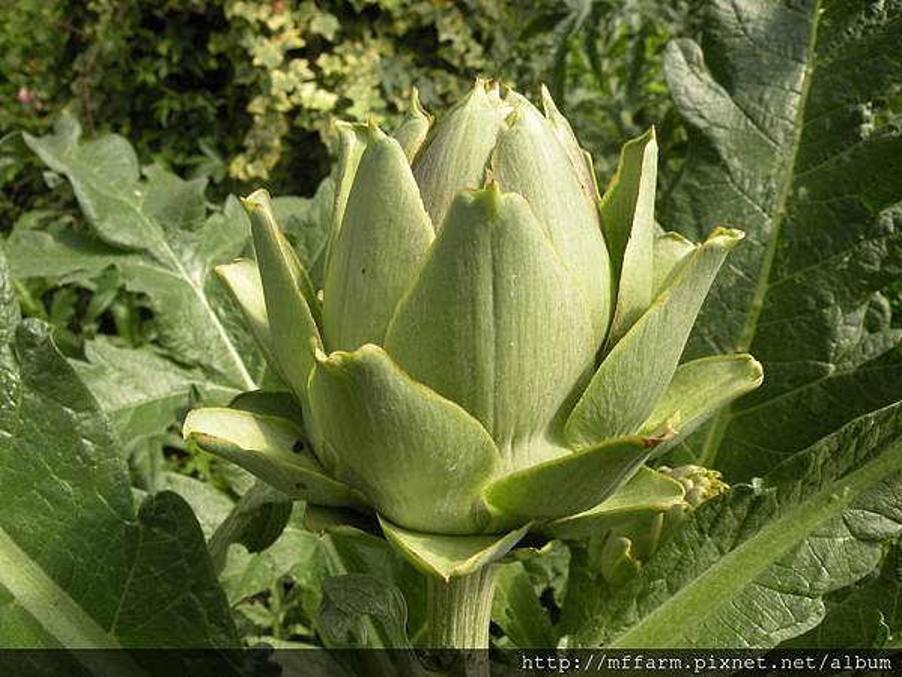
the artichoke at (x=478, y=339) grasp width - 11.7 centimetres
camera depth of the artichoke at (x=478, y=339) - 29.4 centimetres
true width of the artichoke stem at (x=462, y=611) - 1.4 centimetres
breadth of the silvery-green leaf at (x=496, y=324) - 3.9 centimetres
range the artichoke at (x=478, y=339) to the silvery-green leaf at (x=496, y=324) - 0.5 centimetres
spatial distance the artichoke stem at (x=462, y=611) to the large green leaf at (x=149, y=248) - 25.2 centimetres
